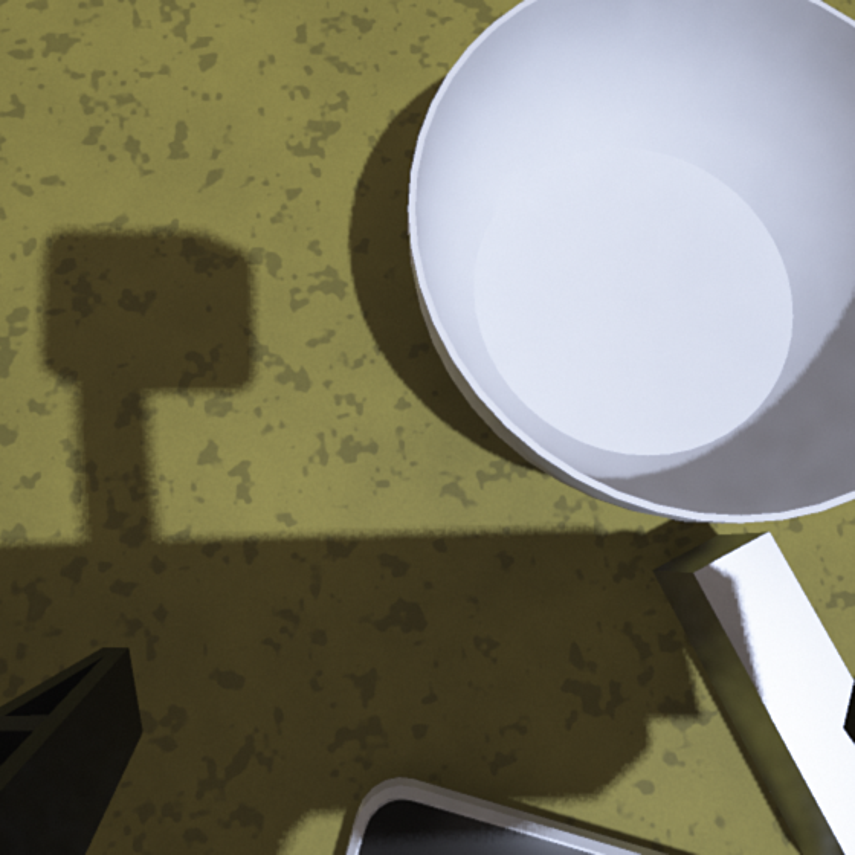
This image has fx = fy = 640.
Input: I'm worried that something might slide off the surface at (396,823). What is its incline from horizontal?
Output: 0°.
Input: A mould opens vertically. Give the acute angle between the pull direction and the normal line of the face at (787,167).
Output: 53°.
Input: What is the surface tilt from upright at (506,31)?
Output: 3°.
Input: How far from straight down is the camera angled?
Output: 12°.
